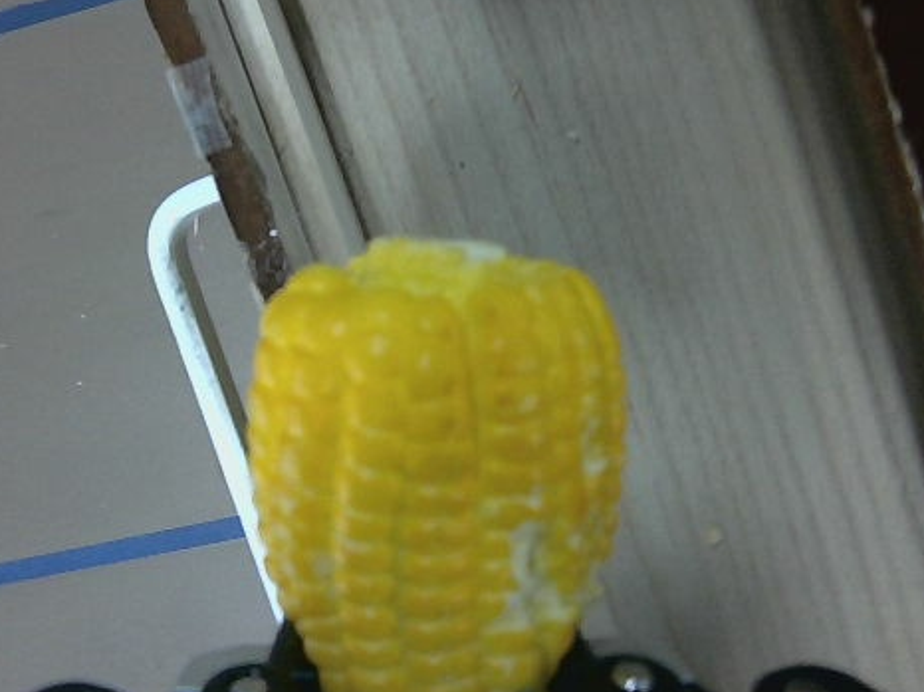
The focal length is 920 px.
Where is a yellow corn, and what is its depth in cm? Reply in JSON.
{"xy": [439, 389], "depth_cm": 10.6}
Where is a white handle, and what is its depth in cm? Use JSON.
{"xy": [179, 288], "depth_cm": 25.1}
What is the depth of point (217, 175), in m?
0.204
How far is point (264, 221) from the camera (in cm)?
20.3
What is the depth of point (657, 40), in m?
0.227
